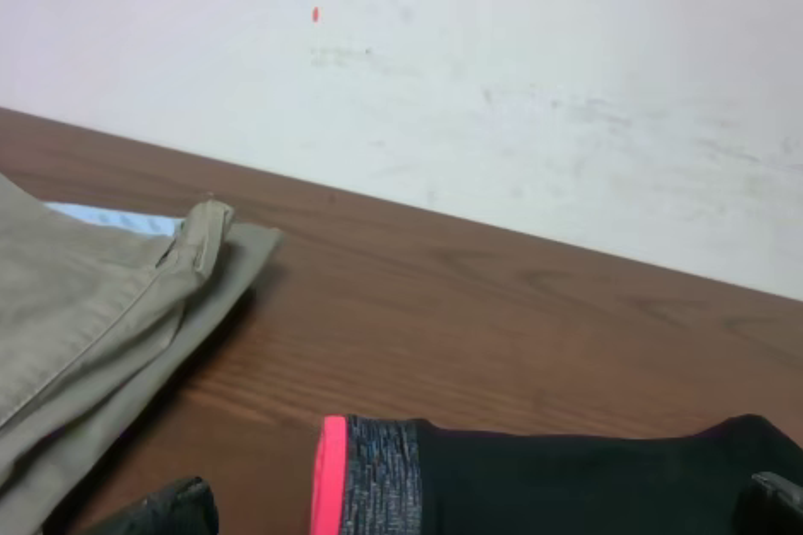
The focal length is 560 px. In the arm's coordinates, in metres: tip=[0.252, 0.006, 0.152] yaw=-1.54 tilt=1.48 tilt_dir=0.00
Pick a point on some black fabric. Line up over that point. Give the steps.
Black fabric: at (580, 523)
Where the gripper would land: below the picture
Gap right in the picture ≈ 0.095 m
Gap up in the picture ≈ 0.129 m
Picture right, in the arm's axes = (cos(yaw), sin(yaw)) = (cos(-1.54), sin(-1.54)) = (0.031, -1.000)
Picture up, in the arm's axes = (-sin(yaw), cos(yaw)) = (1.000, 0.031)
Move = gap right · picture right + gap up · picture up = 0.095 · (0.031, -1.000) + 0.129 · (1.000, 0.031) = (0.132, -0.091) m
New position = tip + move = (0.252, 0.006) + (0.132, -0.091) = (0.384, -0.085) m
Distance to move = √(0.132² + (-0.091)²) = 0.160 m
Lined up before moving (within 0.02 m)? 0.160 ≥ 0.02, so no
